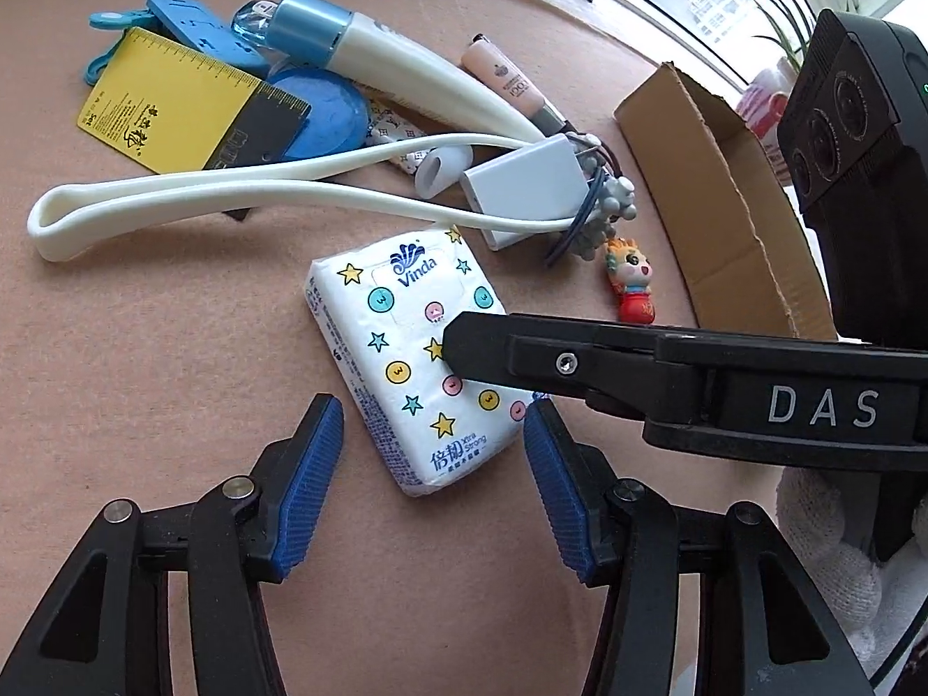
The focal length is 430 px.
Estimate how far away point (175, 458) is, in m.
0.102
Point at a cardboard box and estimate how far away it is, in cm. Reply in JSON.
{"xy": [731, 226], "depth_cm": 21.1}
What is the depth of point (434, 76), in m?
0.160
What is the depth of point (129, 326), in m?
0.109
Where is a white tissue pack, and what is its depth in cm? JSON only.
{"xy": [382, 301], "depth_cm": 12.2}
